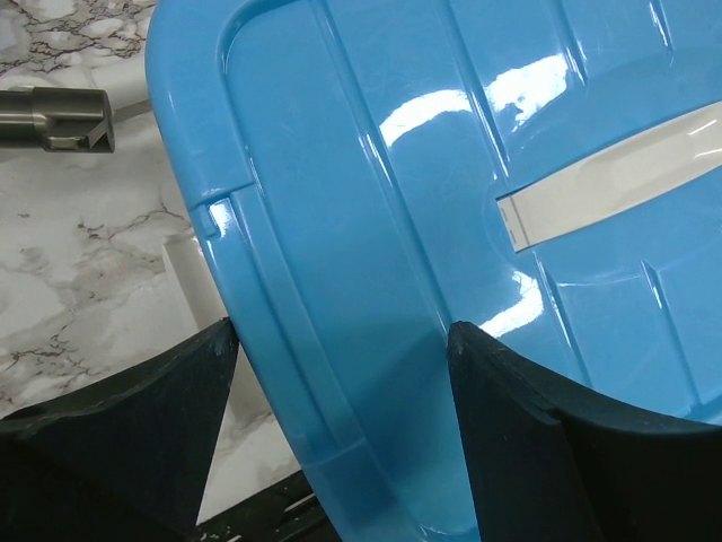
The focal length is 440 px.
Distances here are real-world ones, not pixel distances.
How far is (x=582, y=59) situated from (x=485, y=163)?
2.33 inches

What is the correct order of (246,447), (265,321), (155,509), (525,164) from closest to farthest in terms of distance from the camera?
(155,509) < (265,321) < (525,164) < (246,447)

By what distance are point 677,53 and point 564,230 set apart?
0.091 metres

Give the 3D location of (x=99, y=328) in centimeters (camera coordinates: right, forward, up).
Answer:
(-17.6, 29.1, -3.4)

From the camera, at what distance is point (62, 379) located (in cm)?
28.6

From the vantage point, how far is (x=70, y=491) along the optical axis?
63 millimetres

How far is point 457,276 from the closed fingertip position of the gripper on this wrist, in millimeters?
44

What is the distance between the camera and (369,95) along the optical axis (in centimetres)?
14.7

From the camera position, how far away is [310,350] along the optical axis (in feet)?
0.460

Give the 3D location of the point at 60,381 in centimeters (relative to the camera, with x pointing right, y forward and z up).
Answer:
(-19.9, 28.6, -6.8)

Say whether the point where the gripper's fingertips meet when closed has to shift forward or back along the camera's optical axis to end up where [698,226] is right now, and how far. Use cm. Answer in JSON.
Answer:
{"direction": "forward", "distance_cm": 3.0}

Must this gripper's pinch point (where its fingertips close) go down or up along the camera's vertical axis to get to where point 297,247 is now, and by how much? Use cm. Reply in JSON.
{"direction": "up", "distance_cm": 2.8}

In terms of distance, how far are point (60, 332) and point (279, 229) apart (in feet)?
0.759

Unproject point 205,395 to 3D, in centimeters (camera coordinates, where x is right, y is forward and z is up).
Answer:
(-4.2, 11.8, -3.2)

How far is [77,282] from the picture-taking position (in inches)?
11.32

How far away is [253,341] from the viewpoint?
5.40 inches

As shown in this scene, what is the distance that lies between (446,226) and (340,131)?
4.8 cm

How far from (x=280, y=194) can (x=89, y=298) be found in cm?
22.0

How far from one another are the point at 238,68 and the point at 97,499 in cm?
11.9

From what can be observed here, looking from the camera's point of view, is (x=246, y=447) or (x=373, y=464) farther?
(x=246, y=447)

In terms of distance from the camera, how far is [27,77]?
280 mm

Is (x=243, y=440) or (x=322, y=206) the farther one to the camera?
(x=243, y=440)

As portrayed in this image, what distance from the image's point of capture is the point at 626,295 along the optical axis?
0.561ft

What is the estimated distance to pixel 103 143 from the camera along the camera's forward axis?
20.9cm

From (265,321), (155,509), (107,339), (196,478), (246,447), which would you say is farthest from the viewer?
(246,447)

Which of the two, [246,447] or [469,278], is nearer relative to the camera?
[469,278]

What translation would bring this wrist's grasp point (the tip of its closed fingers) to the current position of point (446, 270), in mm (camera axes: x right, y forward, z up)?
(35, 5, 21)
